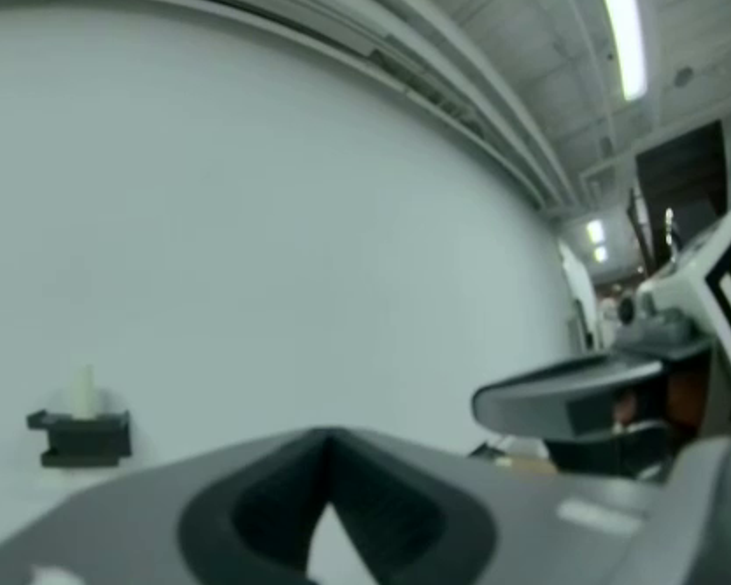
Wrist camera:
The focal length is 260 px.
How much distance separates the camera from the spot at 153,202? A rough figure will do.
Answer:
0.46 m.
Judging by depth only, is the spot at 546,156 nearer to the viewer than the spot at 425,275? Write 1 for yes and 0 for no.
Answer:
0
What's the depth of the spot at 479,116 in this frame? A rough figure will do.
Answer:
1.62 m.
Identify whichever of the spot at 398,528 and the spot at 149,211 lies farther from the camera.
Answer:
The spot at 149,211.
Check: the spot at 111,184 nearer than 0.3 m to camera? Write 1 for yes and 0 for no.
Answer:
0
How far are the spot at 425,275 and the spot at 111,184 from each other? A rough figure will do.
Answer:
1.02 m.
